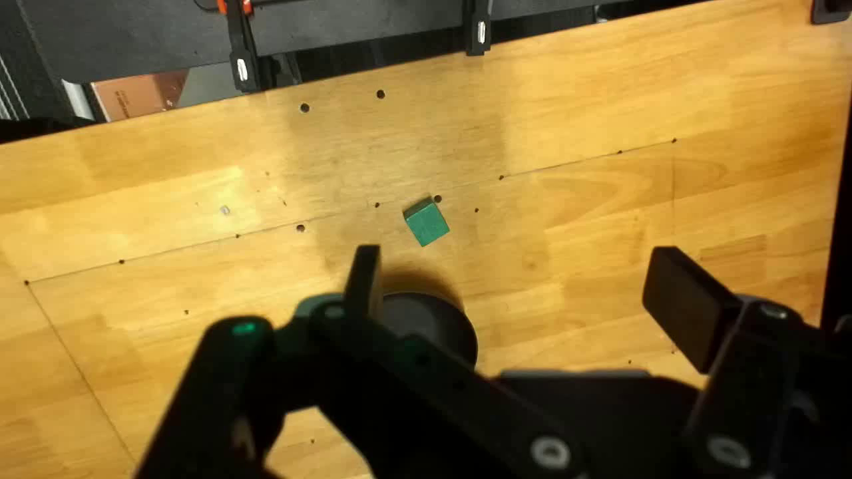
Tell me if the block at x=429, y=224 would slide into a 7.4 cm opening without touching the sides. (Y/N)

Y

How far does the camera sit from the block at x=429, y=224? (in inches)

21.3

